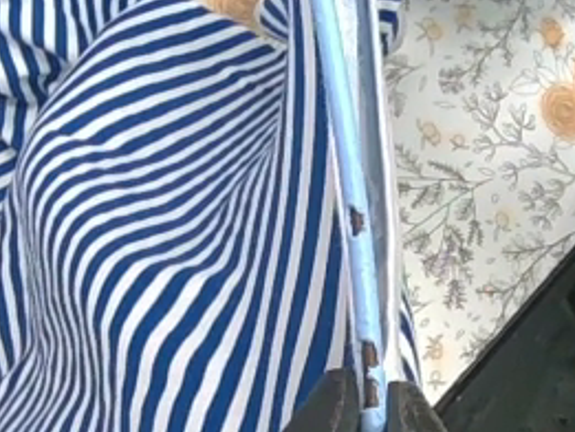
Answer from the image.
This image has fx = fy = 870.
<question>Please tell me whether the spot at 532,261 or the spot at 208,135 is farther from the camera. Tell me briefly.</question>
<answer>The more distant is the spot at 532,261.</answer>
<question>Please tell me whether the spot at 78,289 or the spot at 571,173 is farther from the camera. Tell me briefly.</question>
<answer>The more distant is the spot at 571,173.</answer>
<question>Please tell me whether the spot at 474,375 or the spot at 47,122 is farther from the camera. Tell me briefly.</question>
<answer>The more distant is the spot at 474,375.</answer>
<question>Estimate how far from the lens the spot at 197,1 is. Tell me briefly.</question>
<answer>Its depth is about 44.4 cm.</answer>
<question>The spot at 532,261 from the spot at 474,375, distance? Tell me briefly.</question>
<answer>About 8.4 cm.</answer>
